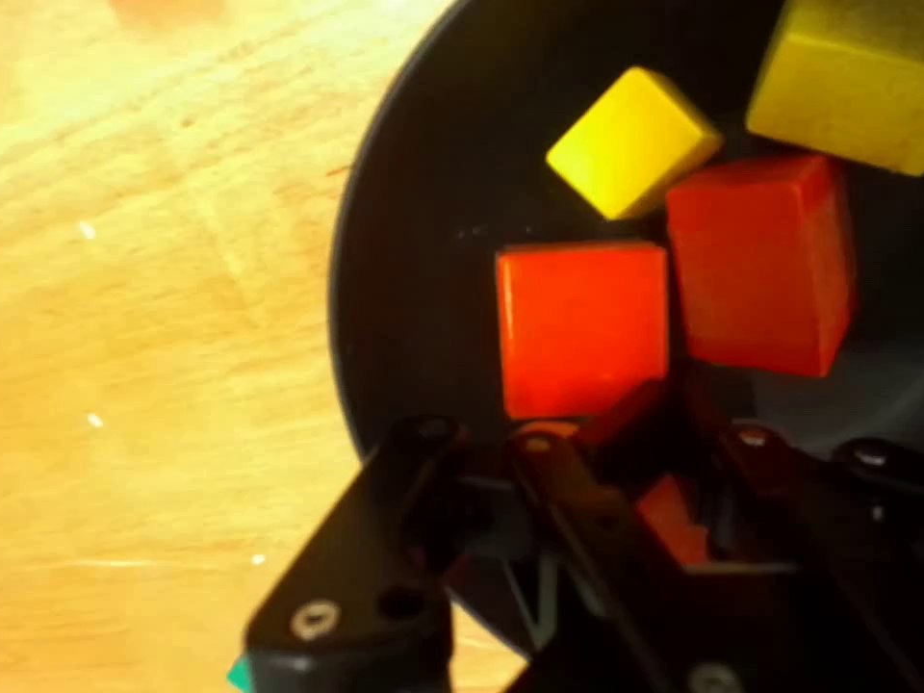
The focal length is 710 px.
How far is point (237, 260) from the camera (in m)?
0.214
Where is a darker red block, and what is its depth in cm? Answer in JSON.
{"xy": [754, 269], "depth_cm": 14.2}
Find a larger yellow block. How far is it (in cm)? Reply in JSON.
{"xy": [875, 90], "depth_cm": 12.4}
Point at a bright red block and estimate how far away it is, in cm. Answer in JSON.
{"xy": [586, 333], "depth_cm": 14.7}
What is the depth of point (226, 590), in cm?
27.6
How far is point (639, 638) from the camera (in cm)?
7.3
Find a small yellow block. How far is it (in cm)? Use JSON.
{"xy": [628, 143], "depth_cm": 13.9}
